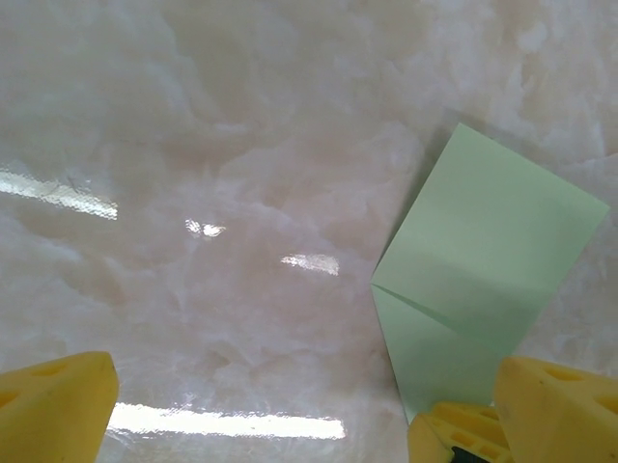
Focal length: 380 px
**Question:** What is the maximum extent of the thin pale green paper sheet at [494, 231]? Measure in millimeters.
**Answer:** 154 mm.

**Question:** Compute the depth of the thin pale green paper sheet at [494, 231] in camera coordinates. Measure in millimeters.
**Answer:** 216 mm.

